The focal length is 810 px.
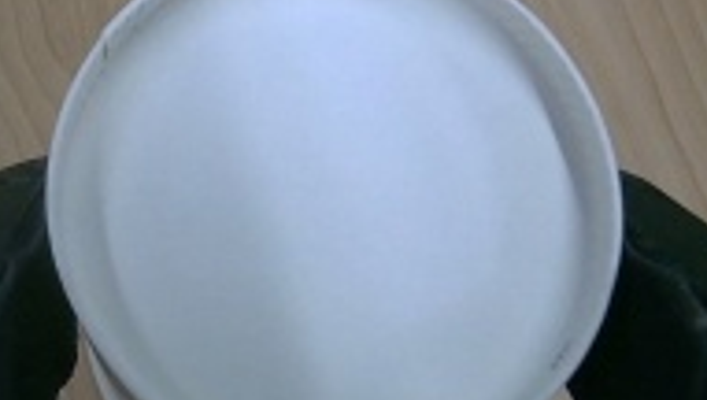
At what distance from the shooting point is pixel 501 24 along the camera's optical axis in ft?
0.274

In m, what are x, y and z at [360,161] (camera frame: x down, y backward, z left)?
(-0.004, -0.080, 0.000)

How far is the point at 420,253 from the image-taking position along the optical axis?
0.257 ft

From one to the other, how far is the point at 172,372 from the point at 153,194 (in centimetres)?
1.7

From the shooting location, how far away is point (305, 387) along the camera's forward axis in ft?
0.242

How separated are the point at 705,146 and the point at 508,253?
256 mm

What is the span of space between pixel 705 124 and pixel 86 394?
0.239m

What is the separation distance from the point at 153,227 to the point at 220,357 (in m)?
0.014

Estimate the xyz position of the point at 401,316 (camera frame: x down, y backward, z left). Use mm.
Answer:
(11, -77, -4)

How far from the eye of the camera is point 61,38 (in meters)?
0.285

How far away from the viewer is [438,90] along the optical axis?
82mm

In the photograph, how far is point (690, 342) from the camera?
0.073 meters

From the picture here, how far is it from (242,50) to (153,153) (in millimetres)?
14

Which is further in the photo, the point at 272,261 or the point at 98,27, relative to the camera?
the point at 98,27

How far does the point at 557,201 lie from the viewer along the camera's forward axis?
0.268 ft

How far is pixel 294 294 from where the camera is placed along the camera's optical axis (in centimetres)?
7.6

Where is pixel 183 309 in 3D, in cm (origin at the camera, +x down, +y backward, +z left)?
(1.0, -7.4, 1.6)

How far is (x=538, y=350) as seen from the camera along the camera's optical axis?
0.254 ft

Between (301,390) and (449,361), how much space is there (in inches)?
0.55
